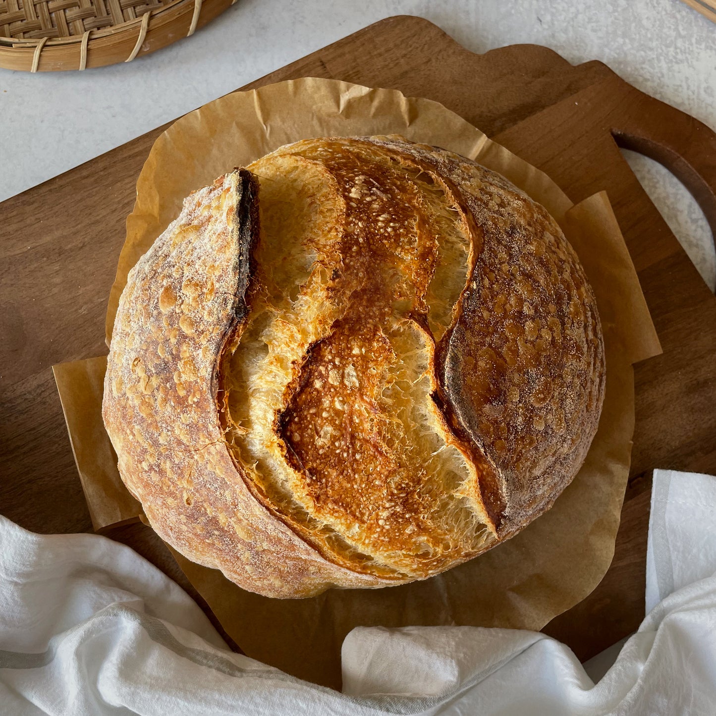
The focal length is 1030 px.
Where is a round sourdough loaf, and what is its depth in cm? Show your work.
Location: (353, 366)
Endpoints: (113, 441), (593, 294)
Apparent size = sqrt((593 - 113)^2 + (441 - 294)^2) = 502 px
Physical size ≈ 21.5 cm
Distance from the camera = focal length * physical size / apparent size = 1030 * 21.5 / 502 = 44.1 cm
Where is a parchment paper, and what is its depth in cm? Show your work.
Location: (505, 568)
Endpoints: (273, 86), (505, 624)
Apparent size = sqrt((505 - 273)^2 + (624 - 86)^2) = 586 px
Physical size ≈ 30.2 cm
Distance from the camera = focal length * physical size / apparent size = 1030 * 30.2 / 586 = 53.1 cm
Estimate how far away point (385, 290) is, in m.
0.436
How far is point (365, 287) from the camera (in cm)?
43.3
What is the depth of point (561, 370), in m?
0.456
